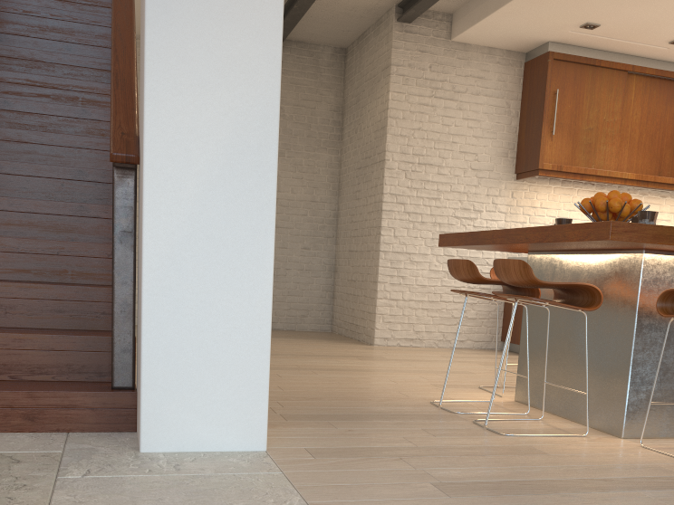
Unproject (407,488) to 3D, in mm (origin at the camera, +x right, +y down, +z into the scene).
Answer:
(220, 738, 2405)

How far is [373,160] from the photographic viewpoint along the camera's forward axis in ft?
25.7

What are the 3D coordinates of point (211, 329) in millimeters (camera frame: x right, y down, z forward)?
(-440, 271, 2789)

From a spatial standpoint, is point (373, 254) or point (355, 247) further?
point (355, 247)

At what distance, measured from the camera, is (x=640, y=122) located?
777 cm

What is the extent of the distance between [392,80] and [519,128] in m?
1.33

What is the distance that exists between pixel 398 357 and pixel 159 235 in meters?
4.05

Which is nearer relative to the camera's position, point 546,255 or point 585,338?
point 585,338

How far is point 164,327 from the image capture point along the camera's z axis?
274 centimetres

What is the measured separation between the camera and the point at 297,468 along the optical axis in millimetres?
2595

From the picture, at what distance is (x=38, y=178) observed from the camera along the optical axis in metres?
4.17

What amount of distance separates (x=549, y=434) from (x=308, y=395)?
1.38m

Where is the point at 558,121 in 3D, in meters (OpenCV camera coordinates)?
(2.02, -1.17, 7.49)

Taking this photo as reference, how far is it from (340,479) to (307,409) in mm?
1295

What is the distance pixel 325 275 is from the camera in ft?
29.3

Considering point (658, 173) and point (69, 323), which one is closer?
point (69, 323)

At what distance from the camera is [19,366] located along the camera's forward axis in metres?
3.18

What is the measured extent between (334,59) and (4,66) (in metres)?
4.47

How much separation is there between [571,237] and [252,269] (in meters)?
1.34

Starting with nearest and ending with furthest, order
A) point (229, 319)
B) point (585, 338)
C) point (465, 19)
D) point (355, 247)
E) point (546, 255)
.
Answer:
point (229, 319) → point (585, 338) → point (546, 255) → point (465, 19) → point (355, 247)

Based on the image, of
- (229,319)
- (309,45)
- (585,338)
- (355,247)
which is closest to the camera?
(229,319)

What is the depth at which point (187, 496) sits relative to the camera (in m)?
2.21

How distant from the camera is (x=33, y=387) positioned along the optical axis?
303 centimetres
